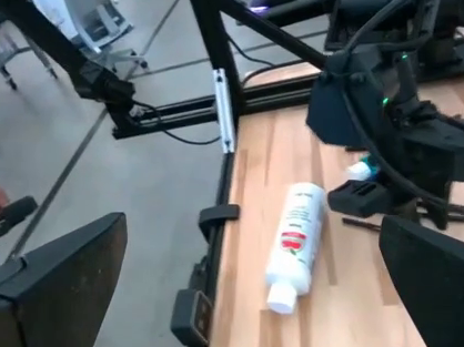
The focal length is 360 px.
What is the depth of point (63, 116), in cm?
313.3
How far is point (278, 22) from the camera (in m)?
0.93
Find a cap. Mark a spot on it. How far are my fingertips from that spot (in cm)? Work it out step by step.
Where the fingertips would meet: pixel (255, 229), depth ≈ 10.9 cm
Cap: pixel (283, 293), depth ≈ 37.1 cm
Forward = object depth - fingertip depth = 37.1 - 10.9 = 26.2 cm
Right of the fingertips ≈ 5.4 cm
Down from the fingertips ≈ 11.1 cm
Total distance = sqrt(forward^2 + right^2 + down^2) = sqrt(26.2^2 + 5.4^2 + 11.1^2) = 29.0 cm
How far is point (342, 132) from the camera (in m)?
0.29
